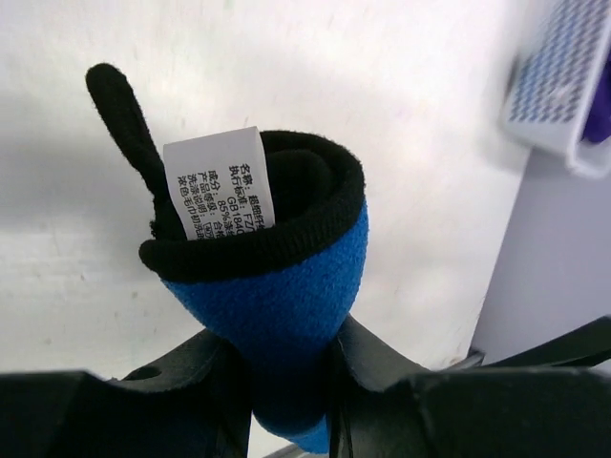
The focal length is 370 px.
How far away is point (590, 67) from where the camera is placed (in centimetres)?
41.2

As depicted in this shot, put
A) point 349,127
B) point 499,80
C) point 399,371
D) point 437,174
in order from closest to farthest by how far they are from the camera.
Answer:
point 399,371, point 349,127, point 437,174, point 499,80

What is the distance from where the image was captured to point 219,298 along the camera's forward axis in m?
0.077

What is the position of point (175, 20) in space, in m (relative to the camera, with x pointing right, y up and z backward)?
(-0.079, 0.122, -0.213)

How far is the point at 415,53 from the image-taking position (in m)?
0.366

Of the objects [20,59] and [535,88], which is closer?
[20,59]

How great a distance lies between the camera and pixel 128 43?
0.657 feet

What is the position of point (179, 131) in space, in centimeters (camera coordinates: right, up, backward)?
(-8.3, 6.3, -23.0)

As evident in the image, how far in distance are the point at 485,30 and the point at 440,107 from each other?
123 mm

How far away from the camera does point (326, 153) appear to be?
0.097 metres

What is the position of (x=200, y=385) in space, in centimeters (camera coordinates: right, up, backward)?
(-1.9, -2.6, -6.3)

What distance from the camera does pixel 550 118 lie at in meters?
0.449

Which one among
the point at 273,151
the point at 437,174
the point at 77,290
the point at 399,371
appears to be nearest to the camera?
the point at 399,371

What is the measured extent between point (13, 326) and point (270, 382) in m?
0.181

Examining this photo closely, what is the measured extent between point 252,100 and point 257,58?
0.028 m

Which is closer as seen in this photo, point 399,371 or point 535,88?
point 399,371

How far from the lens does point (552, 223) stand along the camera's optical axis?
2.167 feet

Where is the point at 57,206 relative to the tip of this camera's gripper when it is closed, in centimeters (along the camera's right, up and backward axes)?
(-12.8, 3.8, -4.9)

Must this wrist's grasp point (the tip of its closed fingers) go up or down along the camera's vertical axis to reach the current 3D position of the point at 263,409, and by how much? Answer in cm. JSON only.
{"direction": "down", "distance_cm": 2.6}

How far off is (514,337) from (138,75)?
2.453 ft

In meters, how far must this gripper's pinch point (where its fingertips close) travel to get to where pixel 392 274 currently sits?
0.312

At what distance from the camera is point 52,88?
183 millimetres

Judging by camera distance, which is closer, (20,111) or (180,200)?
(180,200)

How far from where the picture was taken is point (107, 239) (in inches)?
8.63

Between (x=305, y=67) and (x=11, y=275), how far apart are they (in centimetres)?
23.0

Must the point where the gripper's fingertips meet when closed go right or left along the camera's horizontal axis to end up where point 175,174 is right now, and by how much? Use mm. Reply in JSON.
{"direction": "left", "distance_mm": 22}

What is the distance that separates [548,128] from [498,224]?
213mm
